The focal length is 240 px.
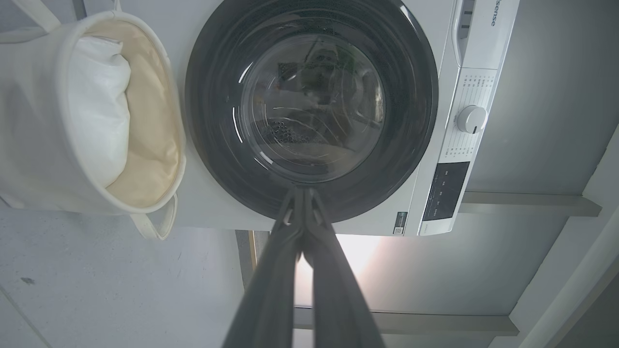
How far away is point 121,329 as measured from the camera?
623mm

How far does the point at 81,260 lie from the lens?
0.506 meters

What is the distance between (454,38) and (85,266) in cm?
87.7

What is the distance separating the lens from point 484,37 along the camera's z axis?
391 mm

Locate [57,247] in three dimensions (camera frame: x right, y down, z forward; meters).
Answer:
(-0.495, 0.158, 0.451)

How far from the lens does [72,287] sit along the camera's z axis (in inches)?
19.06

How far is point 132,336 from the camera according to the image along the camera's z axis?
0.662 meters

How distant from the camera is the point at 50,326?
0.432 meters

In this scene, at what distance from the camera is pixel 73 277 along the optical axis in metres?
0.487

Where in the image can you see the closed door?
[212, 120]

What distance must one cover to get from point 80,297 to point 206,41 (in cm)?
60.9

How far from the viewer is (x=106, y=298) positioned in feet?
1.874

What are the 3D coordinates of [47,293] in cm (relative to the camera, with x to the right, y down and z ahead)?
(-49.9, 24.2, 42.9)
